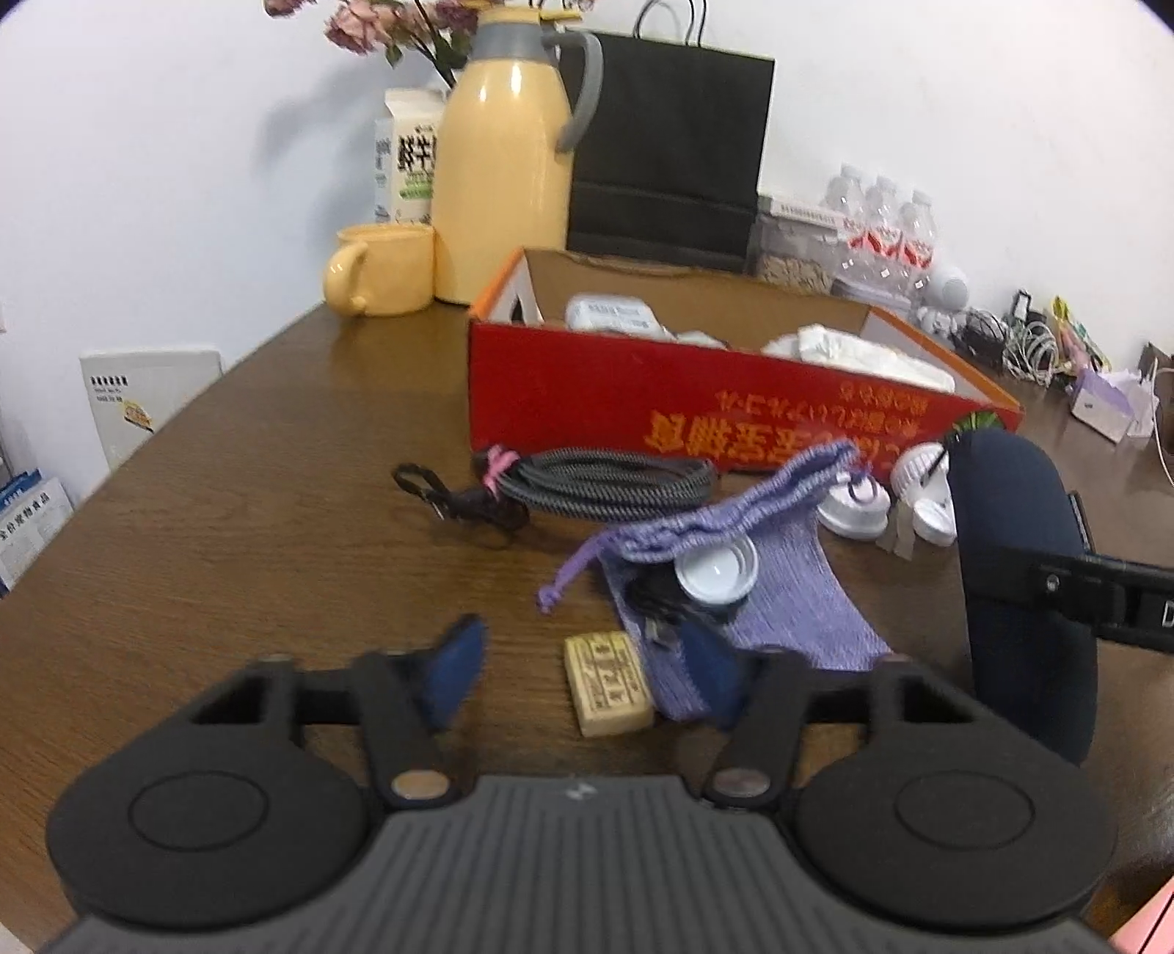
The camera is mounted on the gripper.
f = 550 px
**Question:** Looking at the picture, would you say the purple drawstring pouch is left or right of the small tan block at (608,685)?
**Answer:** right

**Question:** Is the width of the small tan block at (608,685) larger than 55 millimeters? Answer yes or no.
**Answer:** no

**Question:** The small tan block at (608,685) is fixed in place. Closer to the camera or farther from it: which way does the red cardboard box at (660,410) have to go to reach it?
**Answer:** closer

